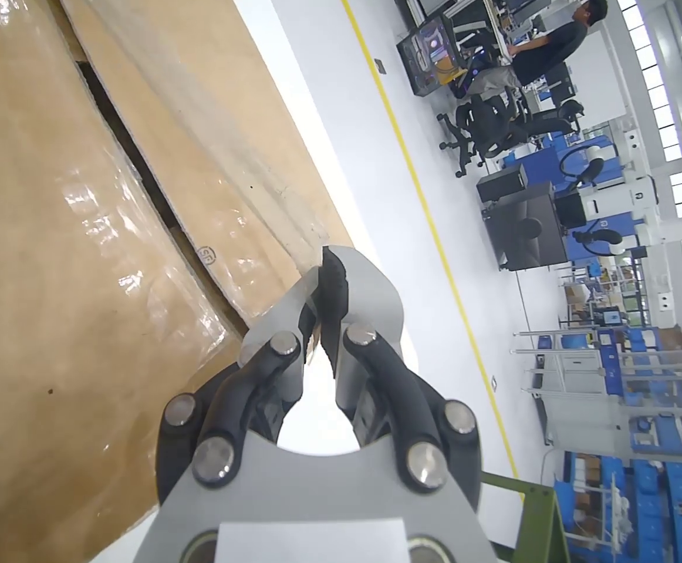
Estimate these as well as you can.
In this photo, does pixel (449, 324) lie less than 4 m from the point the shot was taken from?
yes

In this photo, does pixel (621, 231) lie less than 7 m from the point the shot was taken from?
yes

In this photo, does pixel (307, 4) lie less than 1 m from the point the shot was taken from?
no

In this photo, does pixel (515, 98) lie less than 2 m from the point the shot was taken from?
no

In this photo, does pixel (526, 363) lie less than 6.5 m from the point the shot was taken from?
yes

